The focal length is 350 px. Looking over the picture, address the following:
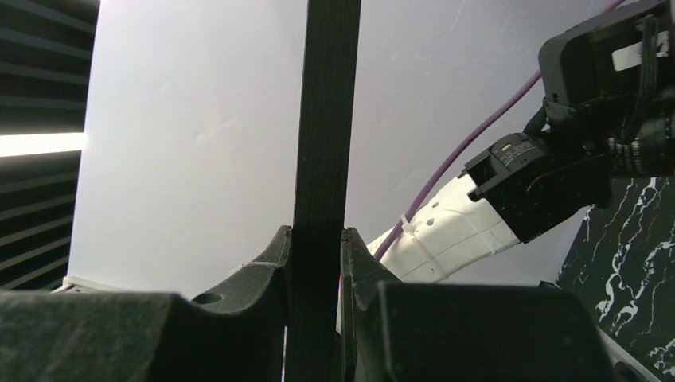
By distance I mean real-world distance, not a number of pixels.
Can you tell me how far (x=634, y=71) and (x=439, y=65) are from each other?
40.0 cm

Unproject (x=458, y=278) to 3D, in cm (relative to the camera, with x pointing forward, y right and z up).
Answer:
(67.4, 23.5, -16.4)

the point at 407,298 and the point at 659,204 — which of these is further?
the point at 659,204

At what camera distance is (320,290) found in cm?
13.0

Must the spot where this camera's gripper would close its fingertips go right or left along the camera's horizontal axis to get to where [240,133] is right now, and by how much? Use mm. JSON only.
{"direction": "left", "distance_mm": 175}

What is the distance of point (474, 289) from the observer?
0.110 feet

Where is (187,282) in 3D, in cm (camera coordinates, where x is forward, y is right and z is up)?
(72.4, -31.7, -18.4)

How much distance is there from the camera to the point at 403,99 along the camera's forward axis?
608 millimetres

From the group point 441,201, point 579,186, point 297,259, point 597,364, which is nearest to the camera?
point 597,364

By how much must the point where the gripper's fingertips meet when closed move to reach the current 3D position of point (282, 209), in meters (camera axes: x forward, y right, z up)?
(0.524, -0.099, -0.012)

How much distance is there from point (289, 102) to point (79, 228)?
522 mm

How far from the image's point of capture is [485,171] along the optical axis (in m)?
0.283

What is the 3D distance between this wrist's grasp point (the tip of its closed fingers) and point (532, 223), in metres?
0.184

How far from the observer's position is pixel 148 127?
2.168 feet

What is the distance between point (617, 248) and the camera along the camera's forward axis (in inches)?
20.70

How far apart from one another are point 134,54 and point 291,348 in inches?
27.44

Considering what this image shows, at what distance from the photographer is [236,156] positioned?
25.94 inches

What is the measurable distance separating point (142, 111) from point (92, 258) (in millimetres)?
338

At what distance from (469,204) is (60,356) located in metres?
0.269

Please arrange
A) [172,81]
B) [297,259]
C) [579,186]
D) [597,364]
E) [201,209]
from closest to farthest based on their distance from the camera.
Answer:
[597,364]
[297,259]
[579,186]
[172,81]
[201,209]

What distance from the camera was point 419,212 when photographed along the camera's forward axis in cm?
31.2

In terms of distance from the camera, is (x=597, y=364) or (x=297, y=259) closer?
(x=597, y=364)

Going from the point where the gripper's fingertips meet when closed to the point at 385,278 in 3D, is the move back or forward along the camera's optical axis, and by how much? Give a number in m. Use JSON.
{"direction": "back", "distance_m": 0.060}

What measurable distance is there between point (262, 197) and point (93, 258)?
0.400 metres

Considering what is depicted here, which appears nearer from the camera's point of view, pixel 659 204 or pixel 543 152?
pixel 543 152

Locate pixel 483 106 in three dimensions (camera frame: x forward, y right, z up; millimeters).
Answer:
(601, 255, 155)

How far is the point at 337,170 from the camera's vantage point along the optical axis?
0.127m
